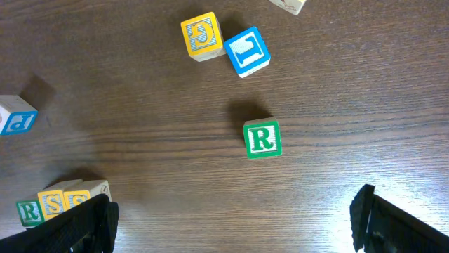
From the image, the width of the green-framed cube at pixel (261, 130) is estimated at 1.2 inches.
